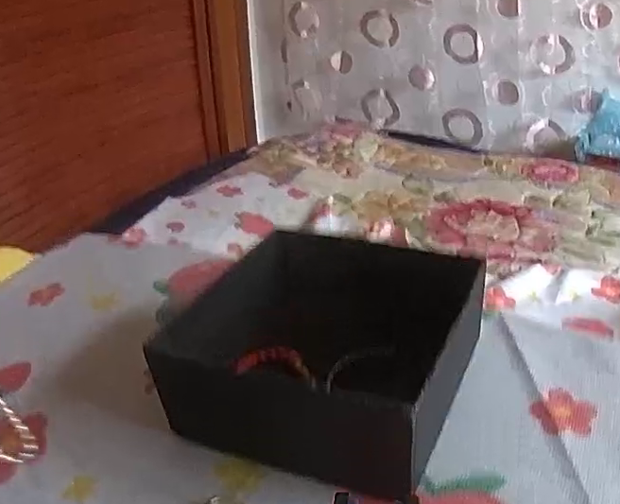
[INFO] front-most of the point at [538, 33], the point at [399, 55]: the point at [538, 33]
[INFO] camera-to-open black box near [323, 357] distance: 317 millimetres
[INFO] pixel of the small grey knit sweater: small grey knit sweater not found
